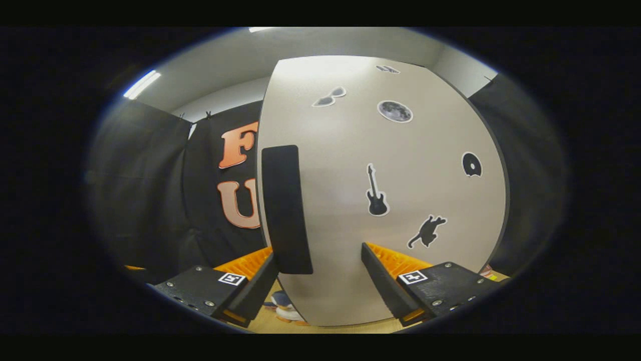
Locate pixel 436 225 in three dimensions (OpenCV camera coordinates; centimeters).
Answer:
(13.8, 5.5, 15.0)

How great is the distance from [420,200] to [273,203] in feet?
0.501

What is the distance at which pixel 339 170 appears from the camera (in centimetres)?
16.0

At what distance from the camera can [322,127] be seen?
167 millimetres

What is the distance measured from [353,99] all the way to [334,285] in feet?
0.831

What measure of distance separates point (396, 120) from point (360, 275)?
212mm

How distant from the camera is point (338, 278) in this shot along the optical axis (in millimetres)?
145

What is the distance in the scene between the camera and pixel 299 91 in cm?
17.8

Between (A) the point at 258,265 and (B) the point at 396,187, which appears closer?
(A) the point at 258,265

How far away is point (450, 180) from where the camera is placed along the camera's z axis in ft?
0.512

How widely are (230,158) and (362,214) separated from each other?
86.4 centimetres

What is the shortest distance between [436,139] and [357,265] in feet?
0.666

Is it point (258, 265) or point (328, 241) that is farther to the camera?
point (328, 241)

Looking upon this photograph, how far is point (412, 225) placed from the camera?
0.495 feet

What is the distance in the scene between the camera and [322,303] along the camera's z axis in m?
0.141

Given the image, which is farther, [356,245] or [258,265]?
[356,245]

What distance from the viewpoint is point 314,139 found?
16.5cm

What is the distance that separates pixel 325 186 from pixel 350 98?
13.2 cm

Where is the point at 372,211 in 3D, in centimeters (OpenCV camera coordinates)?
(5.2, 3.1, 15.4)

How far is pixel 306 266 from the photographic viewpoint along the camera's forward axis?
0.384 feet

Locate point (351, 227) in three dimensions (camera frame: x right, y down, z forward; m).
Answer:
(0.030, 0.049, 0.152)
